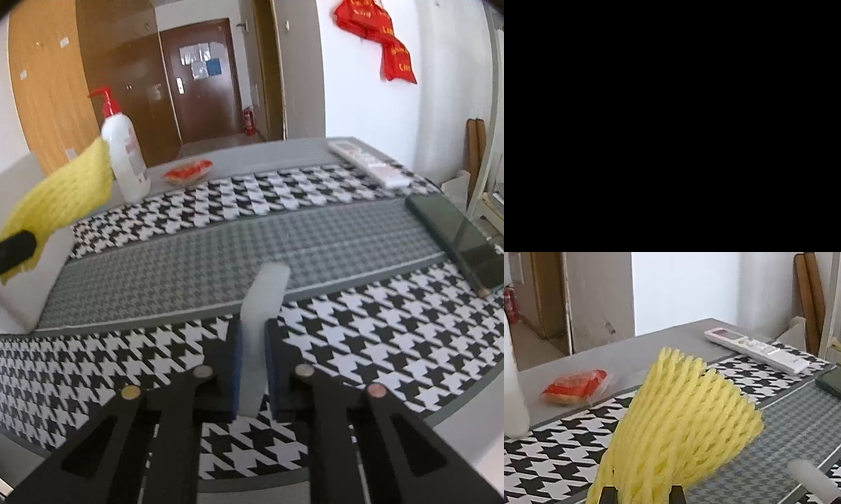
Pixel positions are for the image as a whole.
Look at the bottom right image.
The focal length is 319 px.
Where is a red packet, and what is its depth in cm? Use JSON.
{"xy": [576, 387], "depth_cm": 37.9}
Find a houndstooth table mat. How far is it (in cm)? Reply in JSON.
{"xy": [546, 467], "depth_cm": 29.4}
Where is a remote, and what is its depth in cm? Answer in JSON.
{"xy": [757, 349], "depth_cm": 47.2}
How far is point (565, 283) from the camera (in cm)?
194.3
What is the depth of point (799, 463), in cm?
24.2
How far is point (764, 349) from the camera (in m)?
0.467
